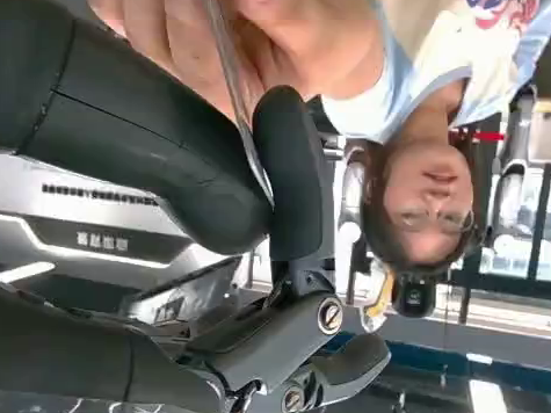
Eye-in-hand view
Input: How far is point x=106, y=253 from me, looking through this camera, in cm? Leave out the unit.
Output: 457.4
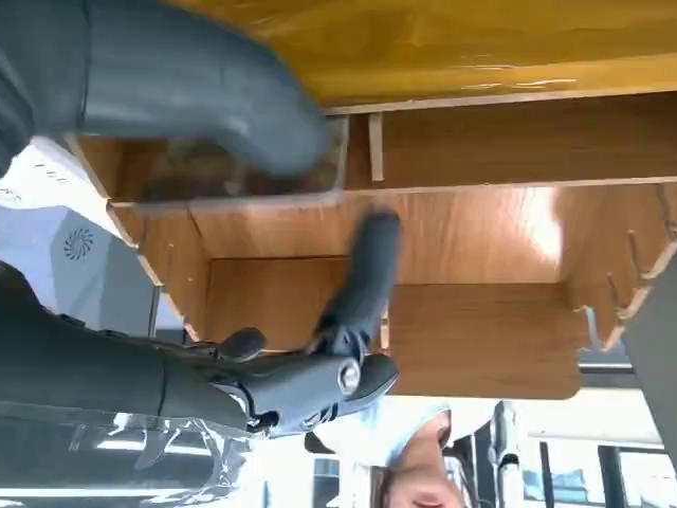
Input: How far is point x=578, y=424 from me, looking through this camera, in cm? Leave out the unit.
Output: 248.5
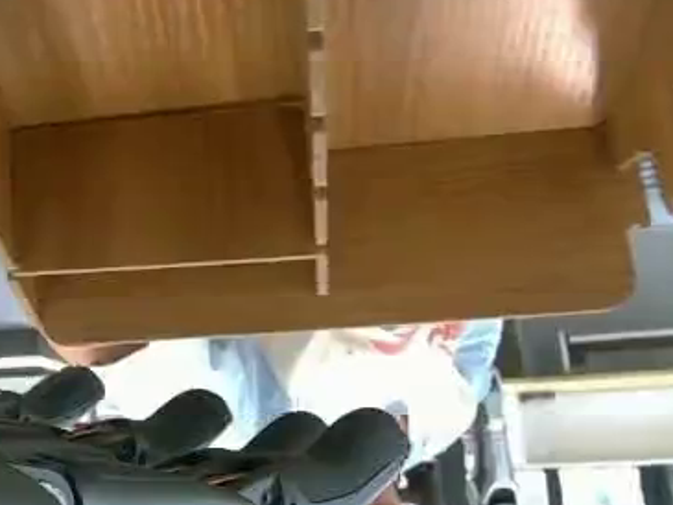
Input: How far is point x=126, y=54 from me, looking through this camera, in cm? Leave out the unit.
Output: 23.2
